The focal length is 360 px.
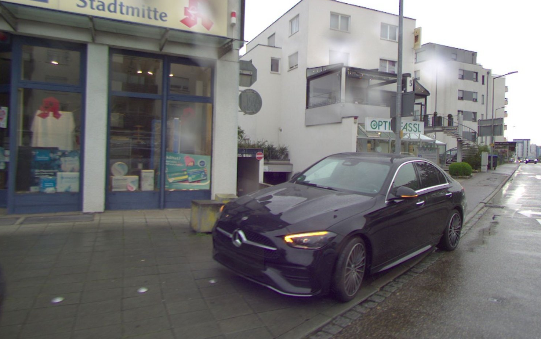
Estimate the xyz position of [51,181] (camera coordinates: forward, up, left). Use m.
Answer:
(6.85, -0.20, 3.99)

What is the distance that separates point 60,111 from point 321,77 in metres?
23.0

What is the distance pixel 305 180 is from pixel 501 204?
8.63 metres

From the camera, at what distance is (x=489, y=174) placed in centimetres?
2343

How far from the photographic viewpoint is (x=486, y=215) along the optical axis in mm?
8715

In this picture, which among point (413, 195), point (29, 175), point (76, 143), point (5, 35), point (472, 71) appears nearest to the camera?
point (413, 195)

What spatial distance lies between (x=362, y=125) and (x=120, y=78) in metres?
16.5

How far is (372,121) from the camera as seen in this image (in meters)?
22.5

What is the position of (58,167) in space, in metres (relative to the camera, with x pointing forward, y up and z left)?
(7.12, 0.04, 4.02)

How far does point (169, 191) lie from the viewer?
758 centimetres

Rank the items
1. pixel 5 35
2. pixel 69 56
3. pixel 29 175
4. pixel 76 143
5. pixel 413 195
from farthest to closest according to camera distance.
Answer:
pixel 69 56
pixel 76 143
pixel 29 175
pixel 5 35
pixel 413 195

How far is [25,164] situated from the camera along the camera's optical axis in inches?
270

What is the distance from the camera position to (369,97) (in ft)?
97.2

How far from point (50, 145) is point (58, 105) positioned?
938 millimetres

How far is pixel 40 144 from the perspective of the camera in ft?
23.8

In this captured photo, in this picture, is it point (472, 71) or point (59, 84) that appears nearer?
point (59, 84)

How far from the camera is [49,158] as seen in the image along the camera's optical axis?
7.03m

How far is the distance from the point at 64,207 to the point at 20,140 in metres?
1.51

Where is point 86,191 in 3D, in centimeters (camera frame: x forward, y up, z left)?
(690, -38, 338)

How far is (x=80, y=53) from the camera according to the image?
22.4ft

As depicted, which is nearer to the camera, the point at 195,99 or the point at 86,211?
the point at 86,211

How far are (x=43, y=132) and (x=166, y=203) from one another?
2.70m
